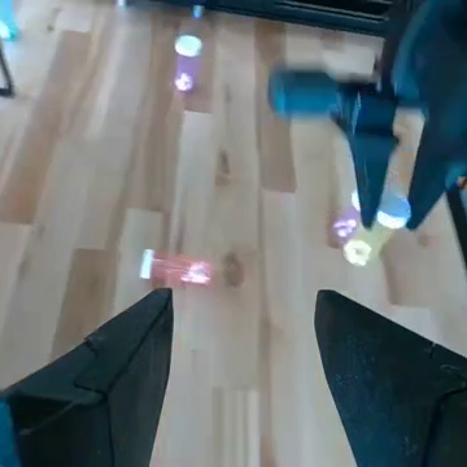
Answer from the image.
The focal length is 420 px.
claw alignment to the white cap at (187,44) (cm; count right and up as positive) = (-4.1, 9.7)
fingertips to the white cap at (187,44) along approach axis (cm) = 41.0
